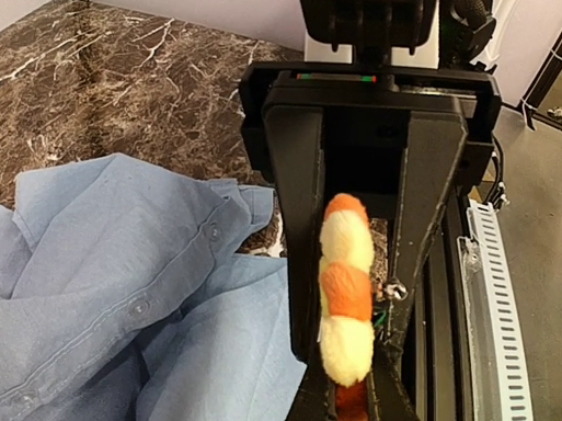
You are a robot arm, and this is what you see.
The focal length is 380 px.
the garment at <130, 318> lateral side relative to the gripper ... Left.
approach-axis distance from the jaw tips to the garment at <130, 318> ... 2.4 inches.
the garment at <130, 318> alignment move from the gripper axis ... Left: 4.5 inches and down: 2.5 inches.
